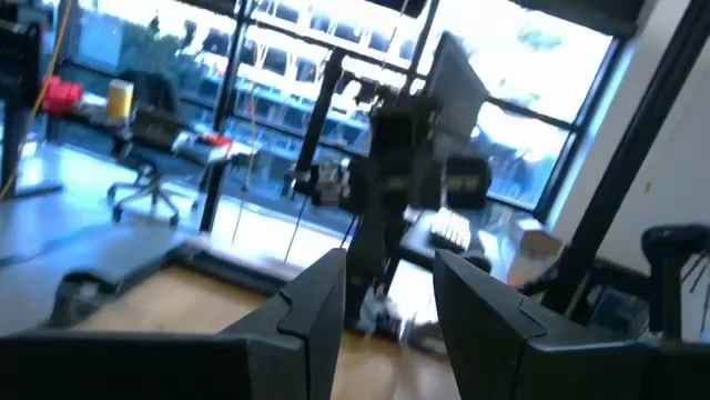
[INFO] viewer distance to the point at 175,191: 134.4 in.
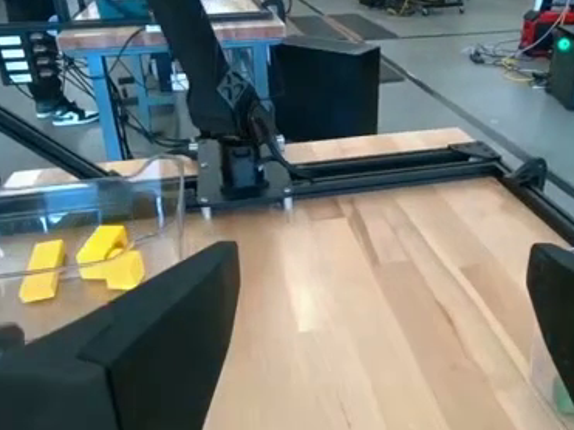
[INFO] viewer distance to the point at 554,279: 3.7 in.
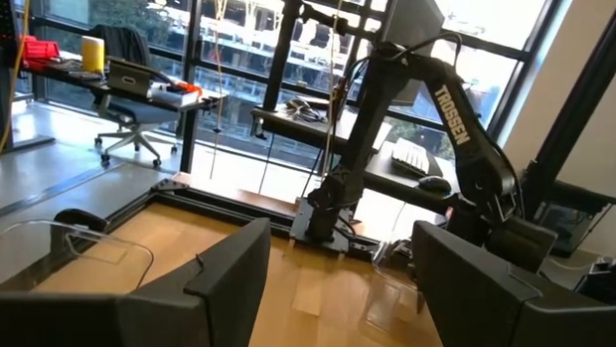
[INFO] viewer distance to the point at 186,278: 2.6 in.
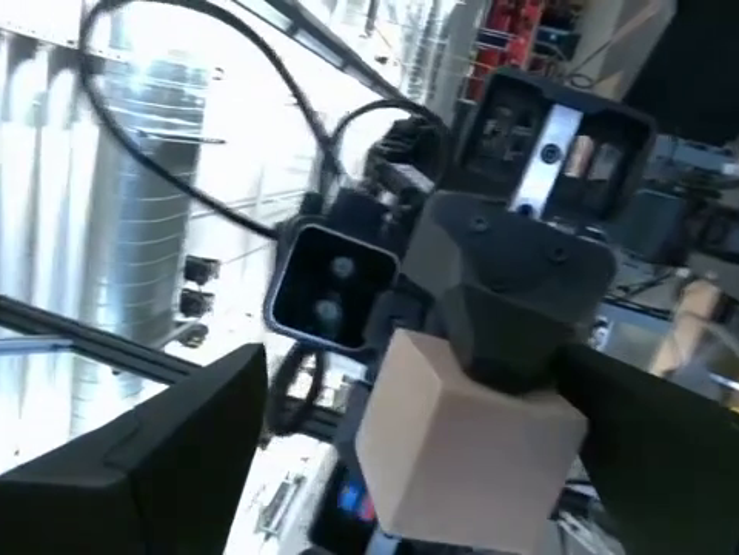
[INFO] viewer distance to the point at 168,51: 116.8 in.
